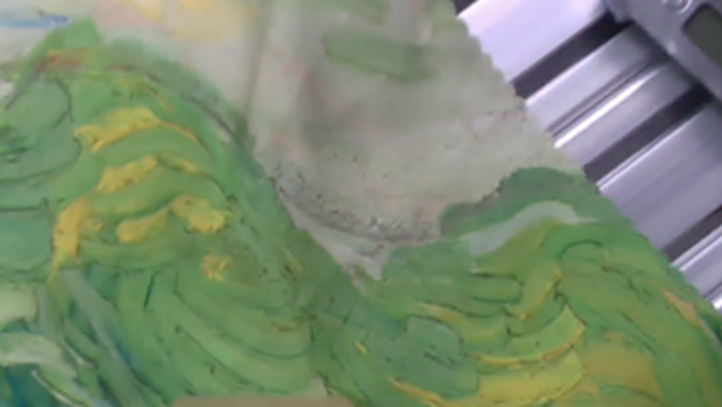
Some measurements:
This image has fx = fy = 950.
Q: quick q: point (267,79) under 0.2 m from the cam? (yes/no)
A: No.
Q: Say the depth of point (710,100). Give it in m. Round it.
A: About 0.35 m.
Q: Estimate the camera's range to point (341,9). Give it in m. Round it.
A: About 0.33 m.
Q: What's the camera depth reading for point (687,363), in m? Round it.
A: About 0.33 m.
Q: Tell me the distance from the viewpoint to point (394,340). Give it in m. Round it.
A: About 0.33 m.
